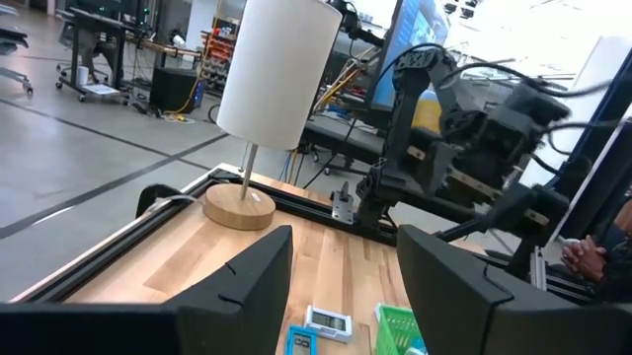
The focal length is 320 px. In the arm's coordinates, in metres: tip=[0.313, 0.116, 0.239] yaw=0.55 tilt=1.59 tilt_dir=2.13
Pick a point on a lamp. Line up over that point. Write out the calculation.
Lamp: pixel (267, 93)
Going straight down, the gripper lands: below the picture
Error right in the picture ≈ -0.097 m
Error up in the picture ≈ 0.427 m
Picture right, in the arm's axes = (cos(yaw), sin(yaw)) = (cos(0.55), sin(0.55)) = (0.853, 0.523)
Picture up, in the arm's axes = (-sin(yaw), cos(yaw)) = (-0.523, 0.853)
Move = error right × picture right + error up × picture up = -0.097 × (0.853, 0.523) + 0.427 × (-0.523, 0.853) = (-0.306, 0.313) m
Goal = tip + move = (0.313, 0.116) + (-0.306, 0.313) = (0.007, 0.429) m
Length of the move = √((-0.306)² + 0.313²) = 0.438 m
Lined up before the move (within 0.02 m)? 0.438 ≥ 0.02, so no
